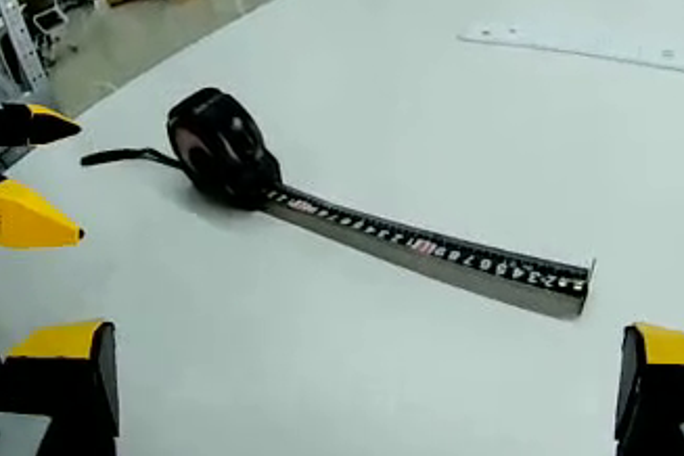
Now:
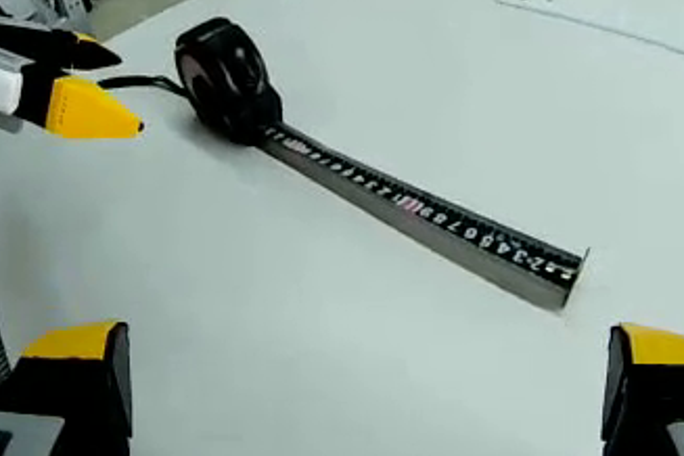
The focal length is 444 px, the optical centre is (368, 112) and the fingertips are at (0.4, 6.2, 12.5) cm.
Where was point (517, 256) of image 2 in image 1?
[531, 277]
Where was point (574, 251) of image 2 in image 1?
[581, 264]
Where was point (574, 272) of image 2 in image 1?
[584, 283]
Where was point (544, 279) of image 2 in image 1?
[559, 293]
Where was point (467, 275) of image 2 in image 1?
[482, 300]
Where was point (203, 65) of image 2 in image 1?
[201, 137]
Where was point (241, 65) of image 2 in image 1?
[239, 134]
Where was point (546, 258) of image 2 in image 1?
[557, 274]
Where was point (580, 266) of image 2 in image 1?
[588, 277]
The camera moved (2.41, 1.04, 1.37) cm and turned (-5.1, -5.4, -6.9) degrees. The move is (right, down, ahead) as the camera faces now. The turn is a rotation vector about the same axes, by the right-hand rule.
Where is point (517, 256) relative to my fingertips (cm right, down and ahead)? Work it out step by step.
Match in image 1: (531, 277)
Lens distortion: too large to triangulate
Depth ≈ 20.1 cm
Right of the camera ≈ 7.3 cm
Down from the camera ≈ 7.0 cm
Offset = (right, down, depth) - fingertips = (7.3, 7.0, 20.1) - (0.4, 6.2, 12.5) = (6.9, 0.8, 7.6) cm
Between the fingers? no
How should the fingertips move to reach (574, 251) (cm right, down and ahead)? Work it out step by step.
Match in image 1: (581, 264)
Lens distortion: large, but it has little effect on this depth
Without the rotation = (581, 264) rotated by (5.1, 5.4, 6.9) degrees = (609, 255)
Disparity in x = 609 - 574 = 35 px
Pixels from centre = 609 - 368 = 241 px
Depth = (focal length · move right - pixels from centre · move ahead) / disparity = (444 · 2.41 - 241 · 1.37) / 35 = (1070.04 - 330.17) / 35 = 739.87 / 35 = 21.1 cm
Right of the camera ≈ 11.0 cm
Down from the camera ≈ 7.4 cm
Offset = (right, down, depth) - fingertips = (11.0, 7.4, 21.1) - (0.4, 6.2, 12.5) = (10.6, 1.2, 8.6) cm
Between the fingers? no
